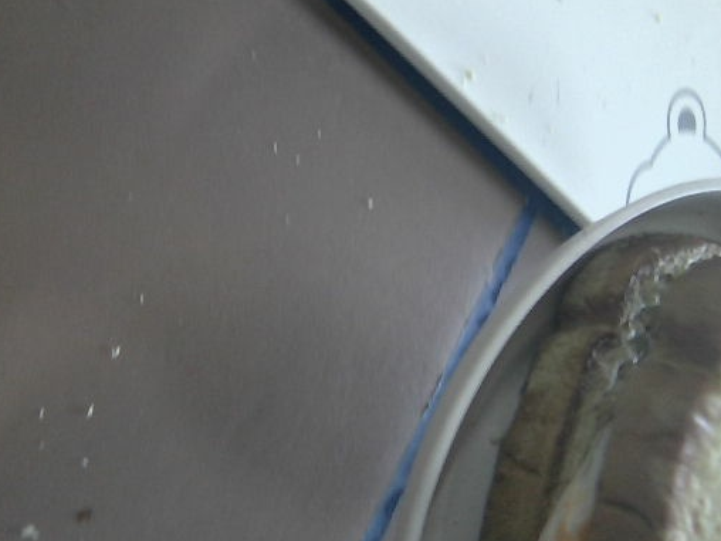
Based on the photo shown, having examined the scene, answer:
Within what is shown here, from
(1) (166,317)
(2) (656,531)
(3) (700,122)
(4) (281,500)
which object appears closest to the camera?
(2) (656,531)

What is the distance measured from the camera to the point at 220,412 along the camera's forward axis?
9.21 inches

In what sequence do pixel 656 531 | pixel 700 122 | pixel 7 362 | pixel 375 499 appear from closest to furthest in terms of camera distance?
pixel 656 531 < pixel 7 362 < pixel 375 499 < pixel 700 122

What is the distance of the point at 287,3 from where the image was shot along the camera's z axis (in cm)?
23.7

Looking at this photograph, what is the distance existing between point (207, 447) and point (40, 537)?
0.058 m

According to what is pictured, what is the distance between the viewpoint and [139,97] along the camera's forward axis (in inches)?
8.36

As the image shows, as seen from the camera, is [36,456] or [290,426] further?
[290,426]

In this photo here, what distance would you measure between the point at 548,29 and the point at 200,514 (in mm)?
253

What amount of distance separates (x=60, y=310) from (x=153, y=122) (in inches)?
2.64

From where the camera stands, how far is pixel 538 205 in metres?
0.310

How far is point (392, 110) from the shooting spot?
0.264m

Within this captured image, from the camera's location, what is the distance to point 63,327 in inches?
8.06

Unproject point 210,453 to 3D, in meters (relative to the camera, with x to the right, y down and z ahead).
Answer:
(-0.053, 0.065, 0.233)

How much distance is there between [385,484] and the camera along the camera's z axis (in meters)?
0.273

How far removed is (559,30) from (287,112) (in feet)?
0.483

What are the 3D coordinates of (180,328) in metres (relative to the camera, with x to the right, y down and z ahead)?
(-0.061, 0.020, 0.224)

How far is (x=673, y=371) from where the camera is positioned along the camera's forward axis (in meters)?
0.140

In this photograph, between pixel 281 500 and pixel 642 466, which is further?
pixel 281 500

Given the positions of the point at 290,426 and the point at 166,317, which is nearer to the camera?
the point at 166,317

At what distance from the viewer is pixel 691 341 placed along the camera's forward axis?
142mm

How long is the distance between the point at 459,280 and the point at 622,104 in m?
0.133

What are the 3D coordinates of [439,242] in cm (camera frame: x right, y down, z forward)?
(3.3, -1.2, 28.1)

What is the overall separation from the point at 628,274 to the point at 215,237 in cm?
13.5
